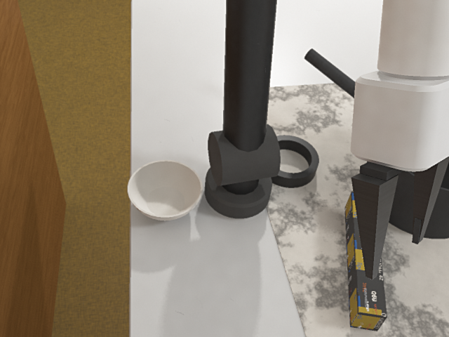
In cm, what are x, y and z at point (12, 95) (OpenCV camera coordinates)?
(-47.2, -16.3, 113.6)

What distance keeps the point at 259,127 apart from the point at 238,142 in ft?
0.114

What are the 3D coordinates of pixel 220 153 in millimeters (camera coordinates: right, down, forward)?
(-5, -21, 707)

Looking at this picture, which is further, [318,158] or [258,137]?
[318,158]

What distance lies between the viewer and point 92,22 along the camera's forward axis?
8.352ft

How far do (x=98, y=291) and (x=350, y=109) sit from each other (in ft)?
3.267

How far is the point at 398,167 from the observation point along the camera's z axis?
1.078 ft

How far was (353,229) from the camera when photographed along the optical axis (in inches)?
29.31

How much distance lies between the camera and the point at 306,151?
2.877ft

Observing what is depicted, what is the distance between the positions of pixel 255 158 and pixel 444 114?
1.346 feet

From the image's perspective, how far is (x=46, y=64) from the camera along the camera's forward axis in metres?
2.295

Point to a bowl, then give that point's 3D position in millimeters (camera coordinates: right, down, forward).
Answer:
(165, 189), at (-94, 34, 813)

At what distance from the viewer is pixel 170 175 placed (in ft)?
2.682

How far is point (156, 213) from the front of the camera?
2.562ft

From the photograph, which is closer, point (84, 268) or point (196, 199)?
point (196, 199)

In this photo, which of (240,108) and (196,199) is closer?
(240,108)

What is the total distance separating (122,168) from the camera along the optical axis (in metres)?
1.920

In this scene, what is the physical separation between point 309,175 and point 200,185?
0.598 feet
